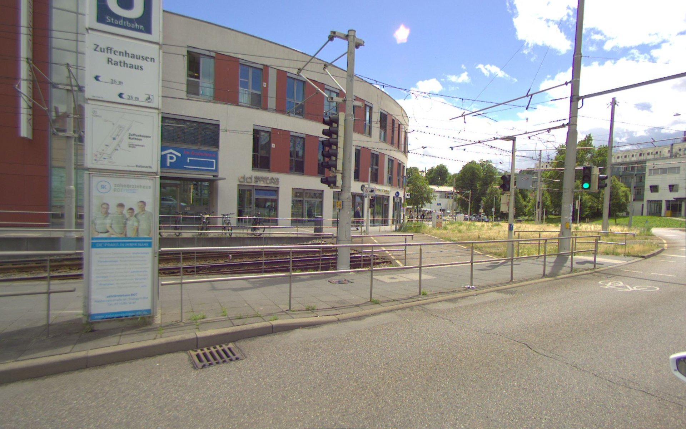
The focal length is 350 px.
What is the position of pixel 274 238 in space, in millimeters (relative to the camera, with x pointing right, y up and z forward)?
(-3540, -1032, 17651)

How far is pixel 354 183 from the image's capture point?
30.7 metres

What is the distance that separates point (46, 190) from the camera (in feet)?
58.5

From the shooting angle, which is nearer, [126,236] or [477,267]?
[126,236]

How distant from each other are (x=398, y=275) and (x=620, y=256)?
9.18 m

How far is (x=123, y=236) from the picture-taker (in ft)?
13.8

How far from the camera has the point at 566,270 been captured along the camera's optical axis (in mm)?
9260

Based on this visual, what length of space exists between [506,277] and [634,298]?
91.1 inches

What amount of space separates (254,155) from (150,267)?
68.7 ft

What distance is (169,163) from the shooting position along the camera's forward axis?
21.1 meters

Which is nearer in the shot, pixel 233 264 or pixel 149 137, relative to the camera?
pixel 149 137

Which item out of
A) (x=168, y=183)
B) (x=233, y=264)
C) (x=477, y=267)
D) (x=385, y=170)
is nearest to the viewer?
(x=477, y=267)

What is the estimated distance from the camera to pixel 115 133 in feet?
13.4

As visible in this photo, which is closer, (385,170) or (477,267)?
(477,267)

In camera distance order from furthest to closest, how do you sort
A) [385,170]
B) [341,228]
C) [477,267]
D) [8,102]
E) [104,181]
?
[385,170] > [8,102] > [477,267] > [341,228] > [104,181]

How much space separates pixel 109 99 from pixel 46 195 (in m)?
18.6

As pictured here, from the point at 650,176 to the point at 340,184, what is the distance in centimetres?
9832

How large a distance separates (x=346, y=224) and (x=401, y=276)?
1863 millimetres

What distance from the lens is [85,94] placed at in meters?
3.92

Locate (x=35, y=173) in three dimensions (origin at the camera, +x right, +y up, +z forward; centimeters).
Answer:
(-1546, 208, 1755)

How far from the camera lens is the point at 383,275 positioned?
8.50 metres

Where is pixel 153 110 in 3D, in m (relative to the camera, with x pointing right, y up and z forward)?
(-2.35, 1.25, 4.31)

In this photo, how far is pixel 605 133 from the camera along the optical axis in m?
28.0
